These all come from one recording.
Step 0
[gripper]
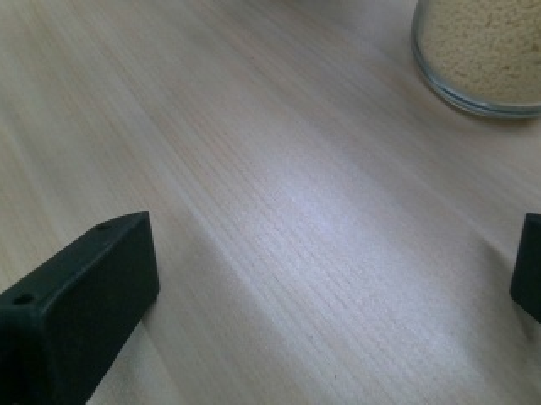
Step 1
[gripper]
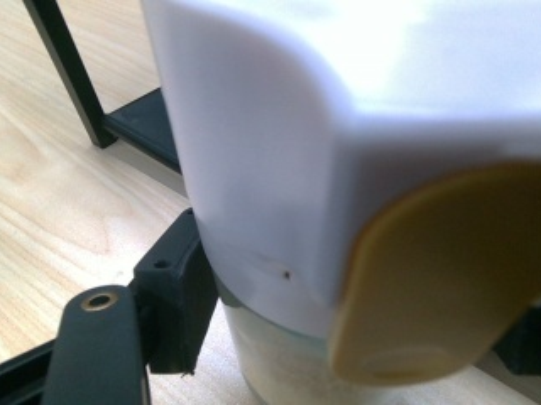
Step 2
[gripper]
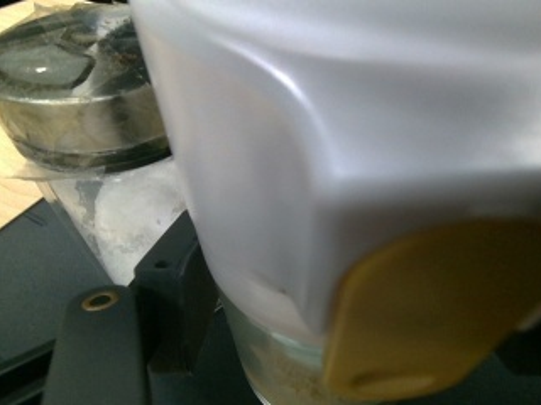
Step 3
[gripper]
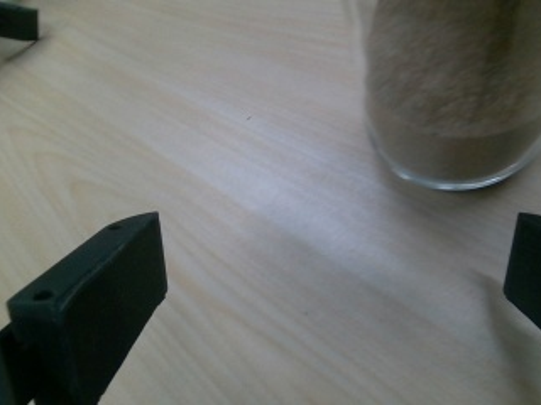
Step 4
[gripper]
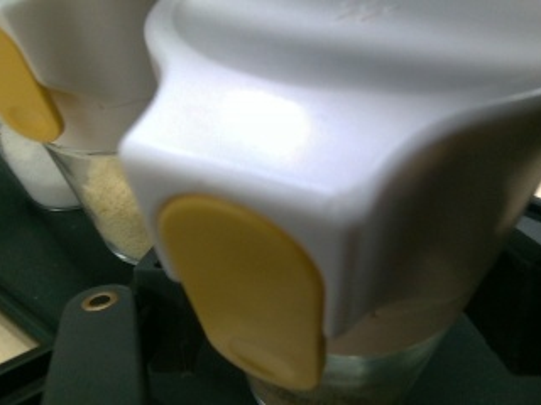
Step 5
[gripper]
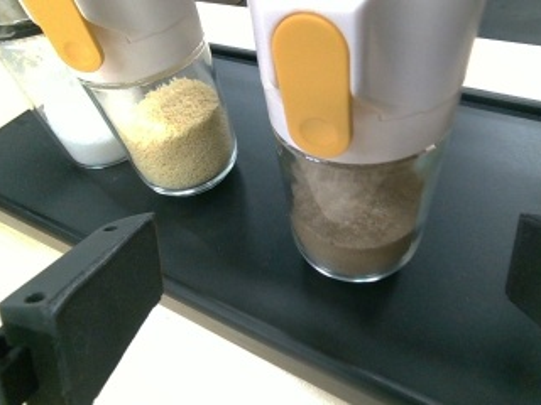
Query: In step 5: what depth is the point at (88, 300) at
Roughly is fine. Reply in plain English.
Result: Close to 68 millimeters.
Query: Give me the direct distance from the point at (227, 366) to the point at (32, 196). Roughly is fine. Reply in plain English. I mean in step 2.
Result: It comes to 152 millimeters.
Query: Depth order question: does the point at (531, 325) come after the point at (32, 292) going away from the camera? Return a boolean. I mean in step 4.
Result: False
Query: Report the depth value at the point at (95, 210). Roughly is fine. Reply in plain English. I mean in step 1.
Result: It's roughly 175 millimeters from the lens.
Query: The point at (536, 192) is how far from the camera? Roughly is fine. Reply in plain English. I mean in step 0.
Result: 139 millimeters or so.
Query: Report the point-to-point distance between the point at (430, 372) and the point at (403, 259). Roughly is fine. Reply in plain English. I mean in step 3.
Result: They're about 40 millimeters apart.
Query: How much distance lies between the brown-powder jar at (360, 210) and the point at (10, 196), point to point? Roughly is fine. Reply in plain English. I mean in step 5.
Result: approx 206 millimeters
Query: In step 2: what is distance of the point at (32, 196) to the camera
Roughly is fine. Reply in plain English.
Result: About 205 millimeters.
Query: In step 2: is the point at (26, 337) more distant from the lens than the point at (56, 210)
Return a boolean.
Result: False
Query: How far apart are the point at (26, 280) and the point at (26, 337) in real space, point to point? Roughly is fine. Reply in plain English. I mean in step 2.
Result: It's about 36 millimeters.
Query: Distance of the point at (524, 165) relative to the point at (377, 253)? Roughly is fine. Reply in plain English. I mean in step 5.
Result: About 110 millimeters, straight-line.
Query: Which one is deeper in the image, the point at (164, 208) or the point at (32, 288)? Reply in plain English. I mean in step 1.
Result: I think the point at (164, 208).
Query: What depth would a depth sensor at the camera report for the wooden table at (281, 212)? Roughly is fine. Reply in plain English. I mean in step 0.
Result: Looks like 144 millimeters.
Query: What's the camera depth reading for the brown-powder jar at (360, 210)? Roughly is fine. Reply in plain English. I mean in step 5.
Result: That's 115 millimeters.
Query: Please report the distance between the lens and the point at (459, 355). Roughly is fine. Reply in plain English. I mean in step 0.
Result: 117 millimeters.
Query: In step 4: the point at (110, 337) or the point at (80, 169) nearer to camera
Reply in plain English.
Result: The point at (110, 337) sits closer.
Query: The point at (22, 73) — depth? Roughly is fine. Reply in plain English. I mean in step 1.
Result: 270 millimeters.
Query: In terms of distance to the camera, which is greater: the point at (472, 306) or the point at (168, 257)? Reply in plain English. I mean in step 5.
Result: The point at (168, 257) is farther.
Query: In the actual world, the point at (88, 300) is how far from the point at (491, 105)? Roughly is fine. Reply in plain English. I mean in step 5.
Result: Best guess: 231 millimeters.
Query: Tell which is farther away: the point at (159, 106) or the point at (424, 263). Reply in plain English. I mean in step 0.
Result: The farther one is the point at (159, 106).
